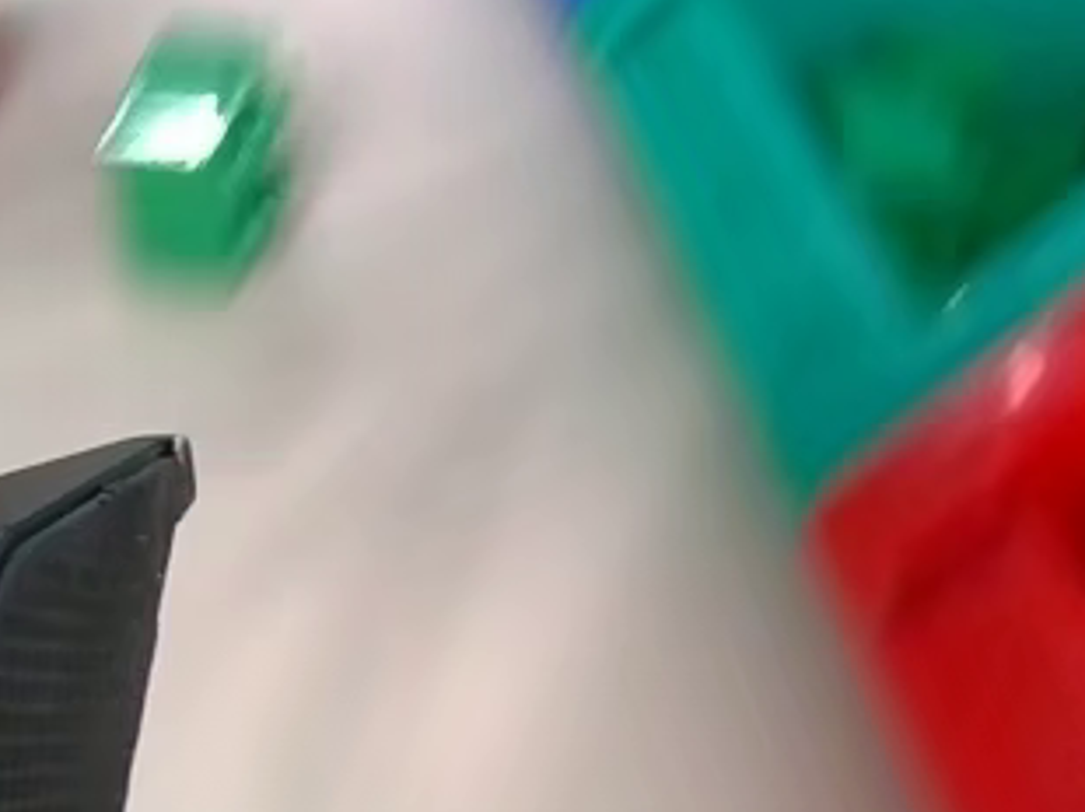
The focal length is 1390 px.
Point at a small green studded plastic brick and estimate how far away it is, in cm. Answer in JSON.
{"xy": [194, 155], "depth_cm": 21.5}
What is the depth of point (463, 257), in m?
0.24
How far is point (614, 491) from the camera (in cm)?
20.8
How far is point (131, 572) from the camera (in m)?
0.09
